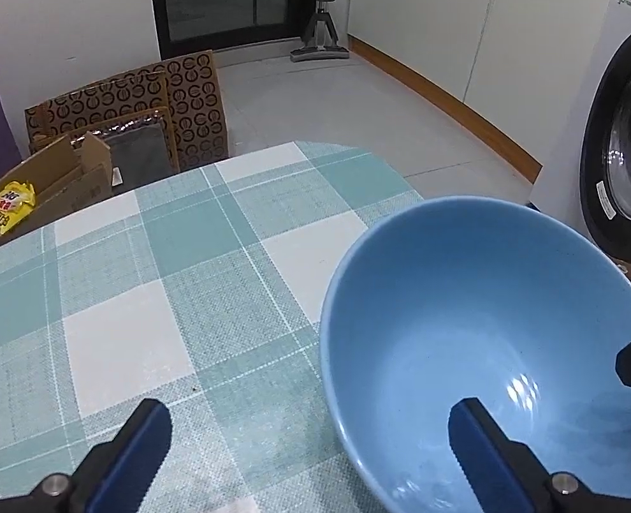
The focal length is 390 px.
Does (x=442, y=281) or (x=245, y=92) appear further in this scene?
(x=245, y=92)

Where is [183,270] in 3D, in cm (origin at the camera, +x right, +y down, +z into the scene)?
(-8.8, 0.8, 25.3)

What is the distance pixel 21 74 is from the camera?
2.111 ft

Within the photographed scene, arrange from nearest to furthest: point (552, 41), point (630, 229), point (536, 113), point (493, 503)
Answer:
point (493, 503), point (630, 229), point (552, 41), point (536, 113)

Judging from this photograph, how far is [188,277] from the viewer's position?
0.248 m

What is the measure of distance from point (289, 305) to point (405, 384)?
8.5 cm

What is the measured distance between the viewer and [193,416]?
188 millimetres

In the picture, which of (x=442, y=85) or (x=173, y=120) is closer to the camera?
(x=173, y=120)

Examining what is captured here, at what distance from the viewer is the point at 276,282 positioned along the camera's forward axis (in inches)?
9.80

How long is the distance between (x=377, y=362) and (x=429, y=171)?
1.003 meters

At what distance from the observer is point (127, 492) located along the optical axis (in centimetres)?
7.2

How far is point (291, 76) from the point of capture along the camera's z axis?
1489mm

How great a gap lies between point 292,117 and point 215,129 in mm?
372

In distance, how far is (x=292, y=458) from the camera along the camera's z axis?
0.177 metres

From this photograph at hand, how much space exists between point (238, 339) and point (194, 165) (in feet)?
2.808

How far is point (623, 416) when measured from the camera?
145 millimetres

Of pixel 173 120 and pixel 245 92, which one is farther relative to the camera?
pixel 245 92

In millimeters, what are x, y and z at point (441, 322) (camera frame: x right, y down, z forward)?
(74, 38, 220)

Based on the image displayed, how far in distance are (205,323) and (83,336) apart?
83 mm

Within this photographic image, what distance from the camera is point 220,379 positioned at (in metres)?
0.204

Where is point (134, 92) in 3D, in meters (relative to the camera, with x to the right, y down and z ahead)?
(-0.423, -0.397, 0.798)

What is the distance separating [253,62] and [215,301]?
1.626 meters

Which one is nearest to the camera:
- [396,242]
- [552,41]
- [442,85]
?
[396,242]
